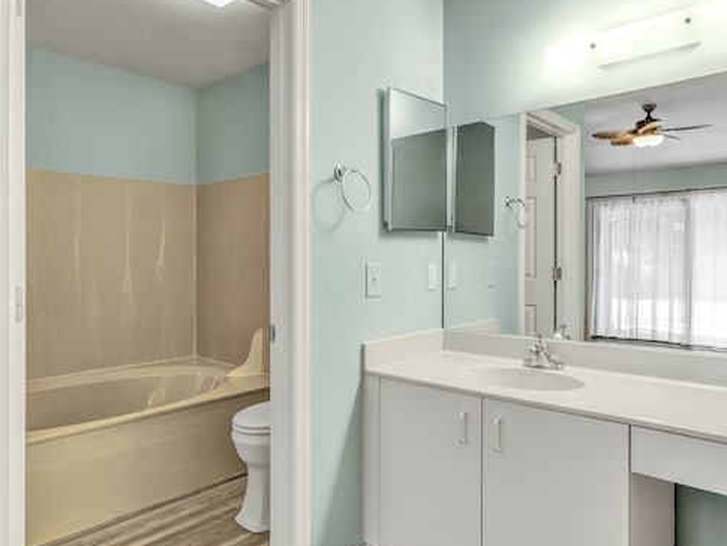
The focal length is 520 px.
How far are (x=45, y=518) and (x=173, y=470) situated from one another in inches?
23.8

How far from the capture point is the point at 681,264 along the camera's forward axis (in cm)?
184

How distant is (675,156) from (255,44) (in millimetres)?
2262

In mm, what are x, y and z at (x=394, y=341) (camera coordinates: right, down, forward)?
(124, 277, 2136)

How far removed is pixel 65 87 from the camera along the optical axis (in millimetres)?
2996

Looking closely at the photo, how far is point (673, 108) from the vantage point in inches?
72.9

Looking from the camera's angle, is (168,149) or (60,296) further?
(168,149)

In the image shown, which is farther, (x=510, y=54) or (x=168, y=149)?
(x=168, y=149)

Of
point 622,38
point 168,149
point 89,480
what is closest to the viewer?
point 622,38

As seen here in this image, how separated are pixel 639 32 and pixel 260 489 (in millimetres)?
2398

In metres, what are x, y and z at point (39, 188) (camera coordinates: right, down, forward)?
(-1.93, -0.51, 2.93)

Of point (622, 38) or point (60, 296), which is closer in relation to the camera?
point (622, 38)

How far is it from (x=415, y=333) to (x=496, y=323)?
353 mm

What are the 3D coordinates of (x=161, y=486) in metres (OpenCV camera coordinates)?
(-1.02, 1.08, 2.55)

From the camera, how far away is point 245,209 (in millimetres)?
3407

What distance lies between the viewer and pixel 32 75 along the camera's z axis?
9.33 feet

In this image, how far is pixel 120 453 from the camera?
2.41m

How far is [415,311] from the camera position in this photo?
2274 millimetres

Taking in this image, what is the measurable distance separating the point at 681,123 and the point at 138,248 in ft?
10.1

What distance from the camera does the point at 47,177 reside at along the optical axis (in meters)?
2.96

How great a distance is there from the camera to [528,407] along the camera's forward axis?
161 centimetres

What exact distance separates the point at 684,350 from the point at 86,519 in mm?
2521

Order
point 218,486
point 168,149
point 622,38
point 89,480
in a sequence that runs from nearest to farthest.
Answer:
point 622,38
point 89,480
point 218,486
point 168,149
